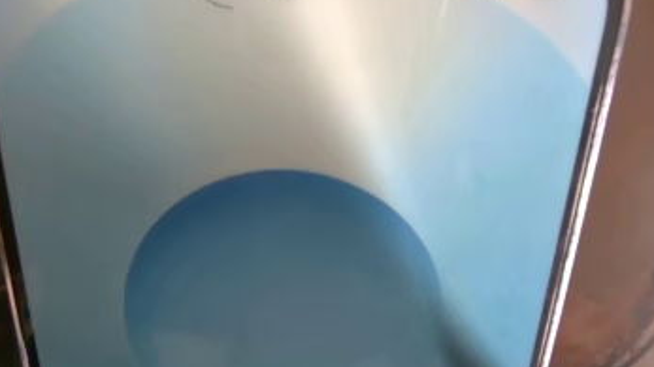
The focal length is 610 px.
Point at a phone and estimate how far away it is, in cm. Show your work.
Pixel: (289, 96)
Edge pixels: (4, 244), (573, 244)
Apparent size = 573 − 4 = 569 px
Real size ≈ 7.1 cm
Distance from the camera = focal length × real size ÷ apparent size = 610 × 7.1 ÷ 569 = 7.6 cm
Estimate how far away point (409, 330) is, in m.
0.08
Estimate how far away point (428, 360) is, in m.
0.08
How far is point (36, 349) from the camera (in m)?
0.08
